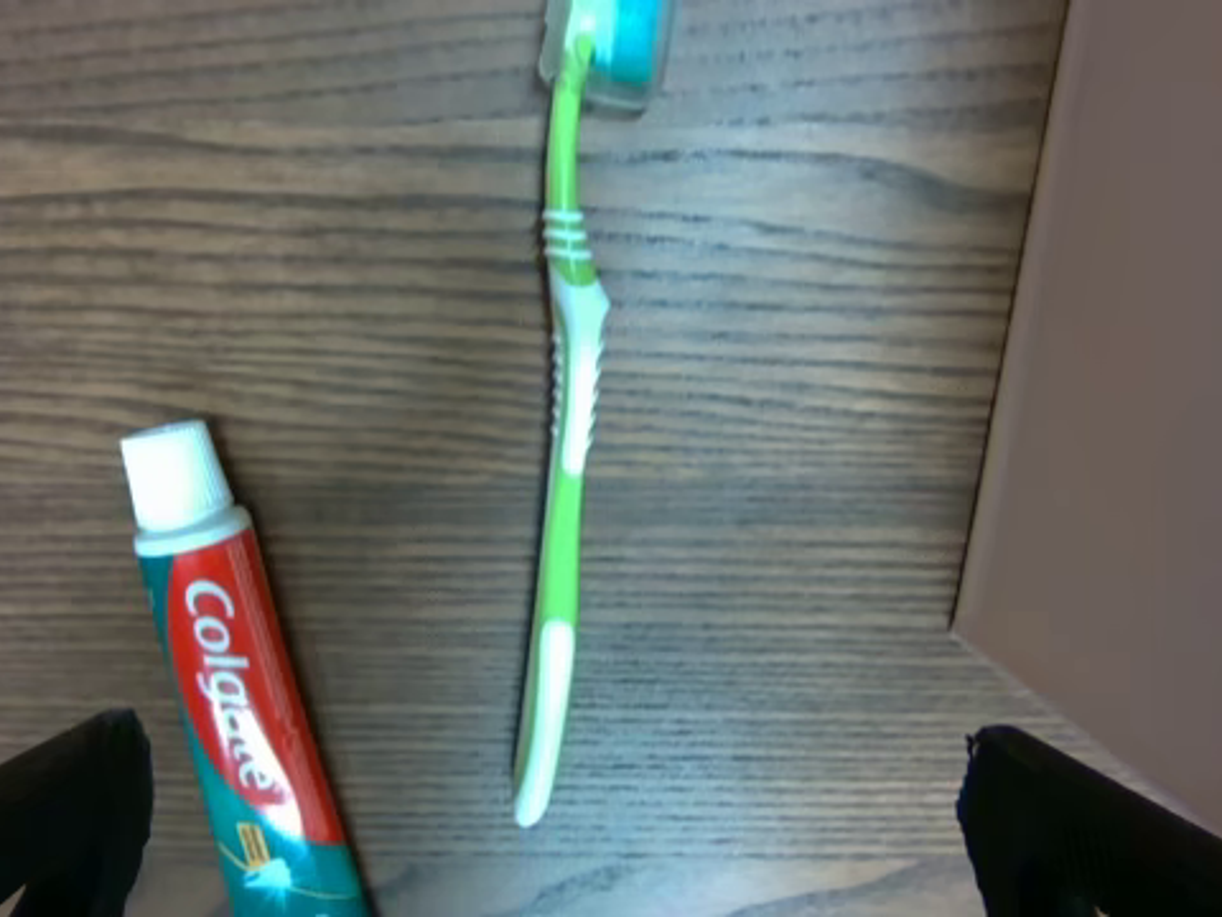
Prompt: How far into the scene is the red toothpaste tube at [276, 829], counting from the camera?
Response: Maybe 6.7 inches.

